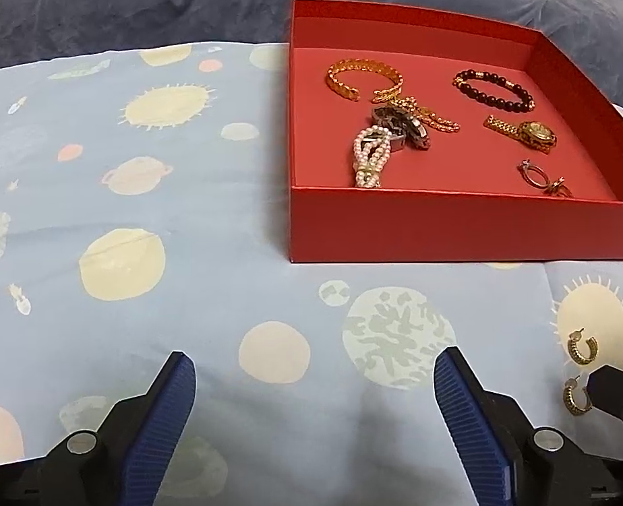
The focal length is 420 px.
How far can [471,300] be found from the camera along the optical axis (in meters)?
0.19

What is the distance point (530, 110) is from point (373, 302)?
24.1 centimetres

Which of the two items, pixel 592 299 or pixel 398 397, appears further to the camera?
pixel 592 299

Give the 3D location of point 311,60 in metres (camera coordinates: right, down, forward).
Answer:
(-0.001, -0.160, 0.323)

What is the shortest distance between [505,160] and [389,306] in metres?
0.15

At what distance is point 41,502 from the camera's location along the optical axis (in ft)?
0.18

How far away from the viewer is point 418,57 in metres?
0.34

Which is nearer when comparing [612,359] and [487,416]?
[487,416]

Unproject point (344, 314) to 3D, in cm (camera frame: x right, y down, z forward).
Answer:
(1.5, 2.7, 18.3)

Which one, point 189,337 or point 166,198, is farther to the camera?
point 166,198

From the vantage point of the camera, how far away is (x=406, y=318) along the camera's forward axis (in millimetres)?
184

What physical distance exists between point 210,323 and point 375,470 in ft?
0.30

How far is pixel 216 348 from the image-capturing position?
0.17 m

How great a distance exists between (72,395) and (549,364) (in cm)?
21.6

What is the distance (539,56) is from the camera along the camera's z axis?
0.32 meters

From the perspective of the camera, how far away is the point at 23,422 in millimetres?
136

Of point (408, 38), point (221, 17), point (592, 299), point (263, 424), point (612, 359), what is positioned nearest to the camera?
point (263, 424)

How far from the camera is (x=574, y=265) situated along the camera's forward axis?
0.684 feet

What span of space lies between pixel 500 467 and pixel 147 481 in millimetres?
73

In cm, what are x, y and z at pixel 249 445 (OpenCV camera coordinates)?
(-2.4, 7.3, 14.5)

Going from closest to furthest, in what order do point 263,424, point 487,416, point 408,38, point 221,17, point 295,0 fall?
point 487,416
point 263,424
point 295,0
point 408,38
point 221,17

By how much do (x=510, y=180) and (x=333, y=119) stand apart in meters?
0.12

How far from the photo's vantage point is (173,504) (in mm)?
127
